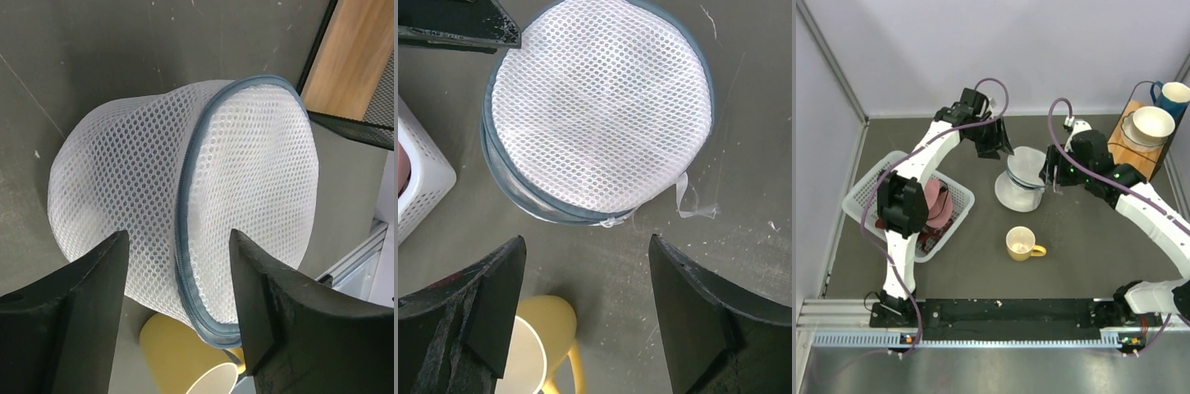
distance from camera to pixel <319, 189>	0.52 m
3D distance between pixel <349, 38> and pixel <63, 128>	0.35 m
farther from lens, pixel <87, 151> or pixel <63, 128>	pixel <63, 128>
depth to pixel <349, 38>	0.40 m
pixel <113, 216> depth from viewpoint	0.19 m
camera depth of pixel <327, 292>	0.08 m
